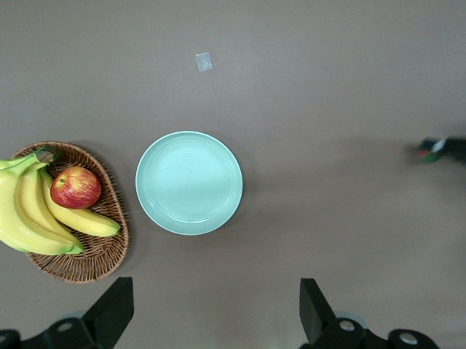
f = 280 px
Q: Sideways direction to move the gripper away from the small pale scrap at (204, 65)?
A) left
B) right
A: B)
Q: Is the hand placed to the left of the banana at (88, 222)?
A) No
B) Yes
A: A)
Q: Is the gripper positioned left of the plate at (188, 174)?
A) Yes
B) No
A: B)
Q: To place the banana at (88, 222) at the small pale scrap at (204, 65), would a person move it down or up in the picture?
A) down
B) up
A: B)
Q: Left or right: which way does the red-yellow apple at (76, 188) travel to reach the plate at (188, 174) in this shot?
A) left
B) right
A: B)
